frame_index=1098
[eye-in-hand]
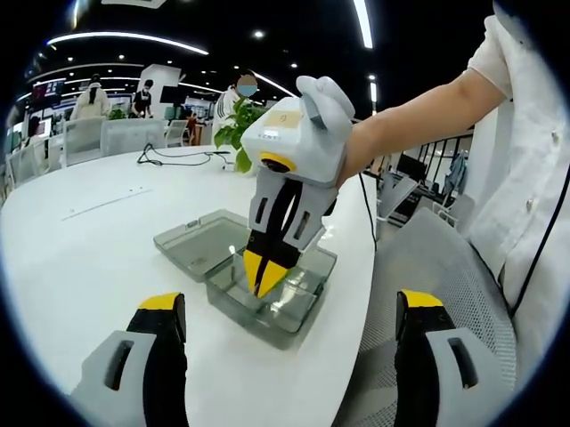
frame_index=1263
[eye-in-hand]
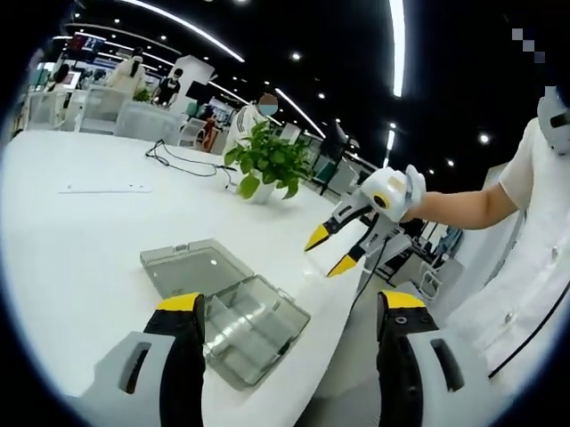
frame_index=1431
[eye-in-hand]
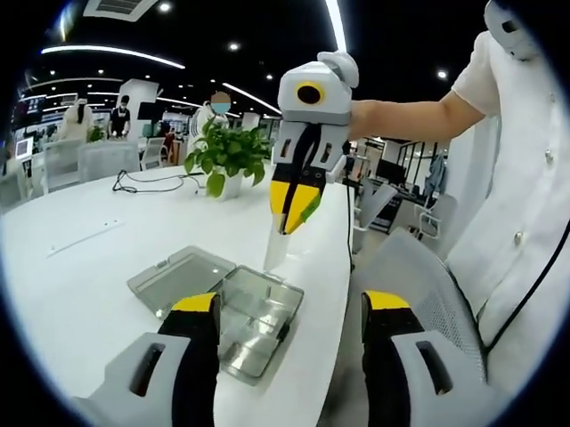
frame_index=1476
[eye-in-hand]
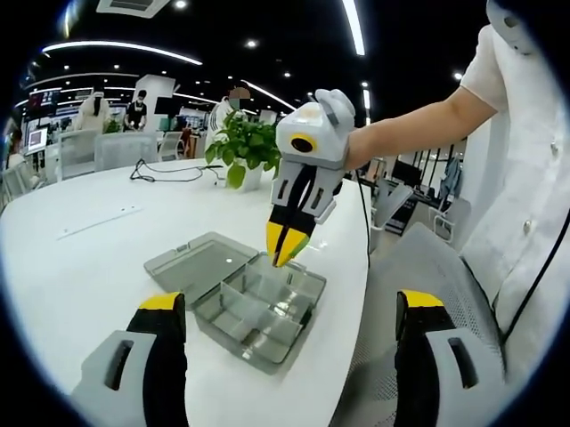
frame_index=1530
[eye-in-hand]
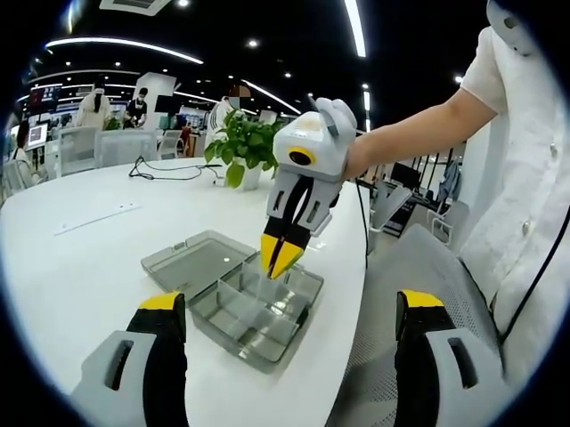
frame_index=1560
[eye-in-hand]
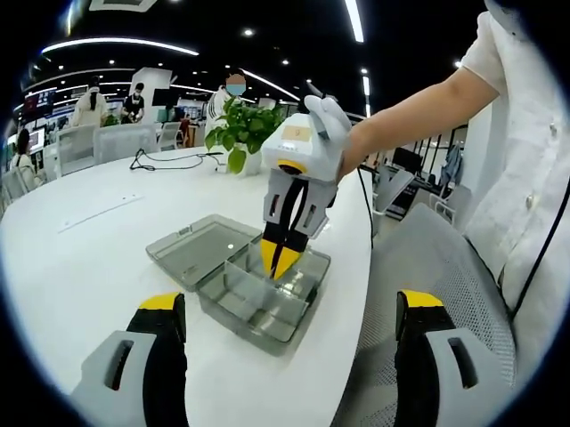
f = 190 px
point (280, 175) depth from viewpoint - 21.7 centimeters
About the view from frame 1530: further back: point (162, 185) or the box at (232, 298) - Point (162, 185)
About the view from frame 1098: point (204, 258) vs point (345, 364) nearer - Point (345, 364)
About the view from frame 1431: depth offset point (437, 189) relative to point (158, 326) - 194.5 centimeters
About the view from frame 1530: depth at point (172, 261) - 24.1 centimeters
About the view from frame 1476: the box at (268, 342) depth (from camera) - 19.1 centimeters
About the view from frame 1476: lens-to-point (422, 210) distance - 238.0 centimeters
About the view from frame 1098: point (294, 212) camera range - 17.8 centimeters
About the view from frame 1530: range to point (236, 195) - 65.6 centimeters
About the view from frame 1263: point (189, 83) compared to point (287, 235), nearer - Point (287, 235)
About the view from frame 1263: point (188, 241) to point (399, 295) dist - 36.9 centimeters
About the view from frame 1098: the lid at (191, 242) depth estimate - 25.3 centimeters
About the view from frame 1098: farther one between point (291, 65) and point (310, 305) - Point (291, 65)
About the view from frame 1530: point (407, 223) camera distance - 264.3 centimeters
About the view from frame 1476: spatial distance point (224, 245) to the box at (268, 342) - 19.1 centimeters
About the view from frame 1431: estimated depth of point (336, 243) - 54.5 centimeters
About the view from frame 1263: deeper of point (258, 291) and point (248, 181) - Point (248, 181)
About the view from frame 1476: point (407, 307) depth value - 7.7 centimeters
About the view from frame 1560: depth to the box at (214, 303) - 16.2 centimeters
